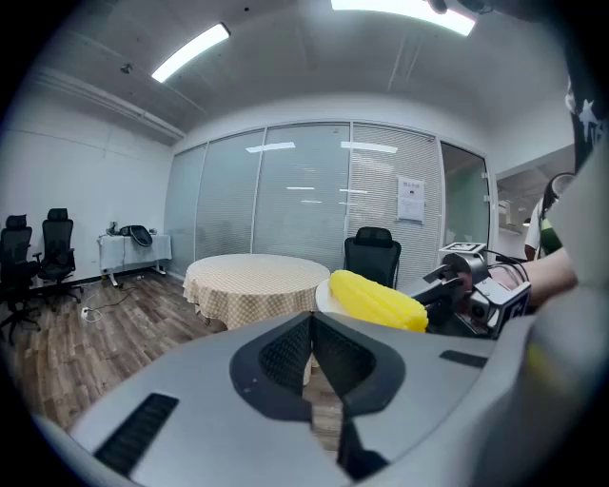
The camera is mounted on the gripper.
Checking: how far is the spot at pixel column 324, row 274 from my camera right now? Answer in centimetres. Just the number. 95.7
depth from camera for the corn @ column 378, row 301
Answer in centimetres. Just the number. 12.4
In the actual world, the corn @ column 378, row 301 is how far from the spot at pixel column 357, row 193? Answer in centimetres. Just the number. 153.2
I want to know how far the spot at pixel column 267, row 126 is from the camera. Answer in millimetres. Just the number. 1579
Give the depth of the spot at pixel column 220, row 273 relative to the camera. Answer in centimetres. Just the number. 75.0
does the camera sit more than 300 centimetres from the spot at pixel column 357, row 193 no
